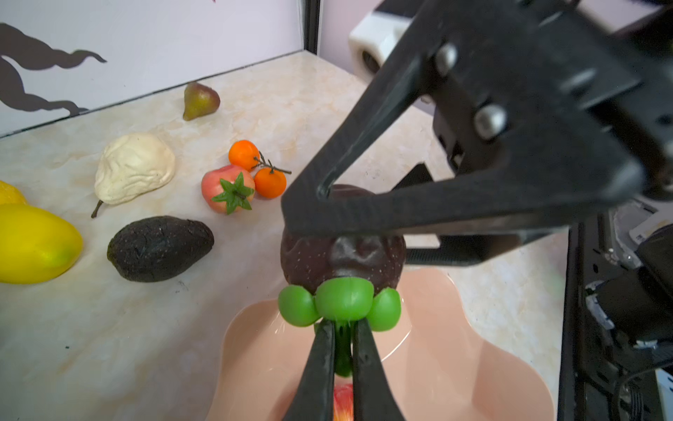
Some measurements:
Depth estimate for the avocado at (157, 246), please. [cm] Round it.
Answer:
21 cm
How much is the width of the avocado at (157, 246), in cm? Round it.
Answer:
6 cm
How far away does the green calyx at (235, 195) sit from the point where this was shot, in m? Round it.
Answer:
0.28 m
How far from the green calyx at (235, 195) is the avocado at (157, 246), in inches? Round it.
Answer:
4 in
